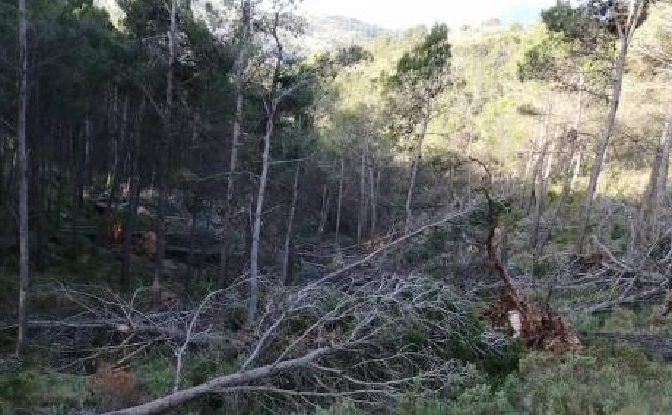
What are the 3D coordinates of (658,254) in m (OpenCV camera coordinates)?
(7.04, 1.03, 14.39)

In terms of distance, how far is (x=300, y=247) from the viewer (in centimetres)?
3132

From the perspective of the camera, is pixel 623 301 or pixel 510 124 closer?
pixel 623 301

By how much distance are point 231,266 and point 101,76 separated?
891cm

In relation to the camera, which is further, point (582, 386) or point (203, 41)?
point (203, 41)

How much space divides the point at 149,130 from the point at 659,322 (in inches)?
697

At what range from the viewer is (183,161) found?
73.1 ft

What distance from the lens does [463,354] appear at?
26.4 feet

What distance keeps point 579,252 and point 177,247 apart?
15172 millimetres

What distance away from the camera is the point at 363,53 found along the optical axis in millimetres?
13215

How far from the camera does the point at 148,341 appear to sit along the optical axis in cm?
1013

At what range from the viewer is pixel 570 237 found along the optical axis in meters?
22.3

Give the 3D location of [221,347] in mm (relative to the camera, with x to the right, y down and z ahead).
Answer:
(-1606, 1945, 8940)

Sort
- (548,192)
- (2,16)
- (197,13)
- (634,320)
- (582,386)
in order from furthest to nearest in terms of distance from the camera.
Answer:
1. (548,192)
2. (197,13)
3. (2,16)
4. (634,320)
5. (582,386)

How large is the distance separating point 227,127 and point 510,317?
47.6 feet

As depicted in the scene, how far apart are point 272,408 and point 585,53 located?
1248 centimetres

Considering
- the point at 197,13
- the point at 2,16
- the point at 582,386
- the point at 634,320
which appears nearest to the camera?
the point at 582,386

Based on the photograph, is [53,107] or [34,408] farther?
[53,107]

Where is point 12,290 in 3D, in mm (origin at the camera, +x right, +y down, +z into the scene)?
(-8437, 2152, 16387)

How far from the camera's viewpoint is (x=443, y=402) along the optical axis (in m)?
6.70

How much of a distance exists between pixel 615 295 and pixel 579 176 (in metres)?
24.7

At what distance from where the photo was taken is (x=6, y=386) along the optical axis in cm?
855

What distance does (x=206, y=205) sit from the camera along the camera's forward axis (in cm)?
2629
